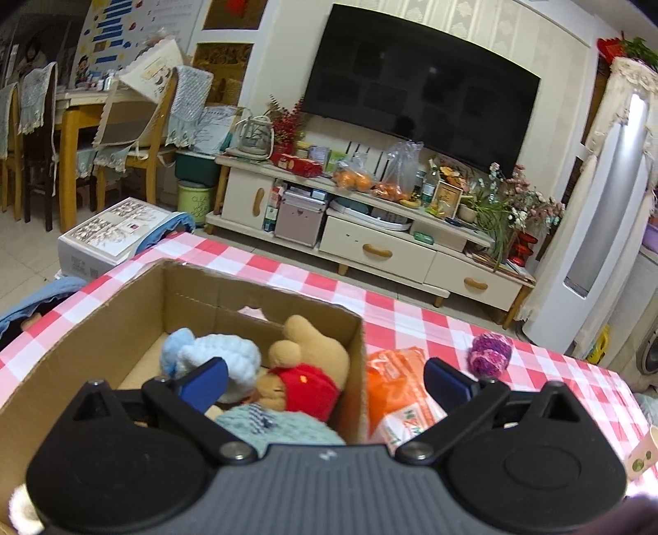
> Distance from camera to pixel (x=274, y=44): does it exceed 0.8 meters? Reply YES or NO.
YES
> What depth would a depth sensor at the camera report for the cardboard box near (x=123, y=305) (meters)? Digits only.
0.22
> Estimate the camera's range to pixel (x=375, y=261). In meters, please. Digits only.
1.41
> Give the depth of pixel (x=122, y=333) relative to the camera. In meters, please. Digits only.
0.23
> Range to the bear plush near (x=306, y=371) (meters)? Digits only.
0.22
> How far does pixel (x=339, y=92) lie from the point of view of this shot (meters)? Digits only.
1.31
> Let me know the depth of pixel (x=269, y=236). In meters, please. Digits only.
1.44
